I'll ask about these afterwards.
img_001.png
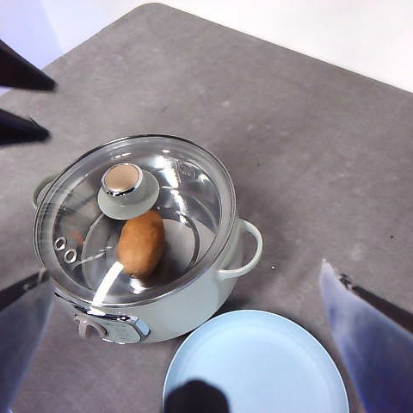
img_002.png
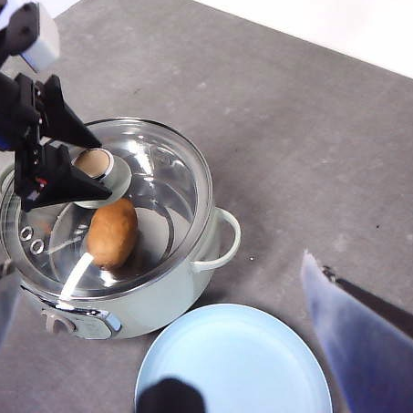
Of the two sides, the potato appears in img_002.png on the left.
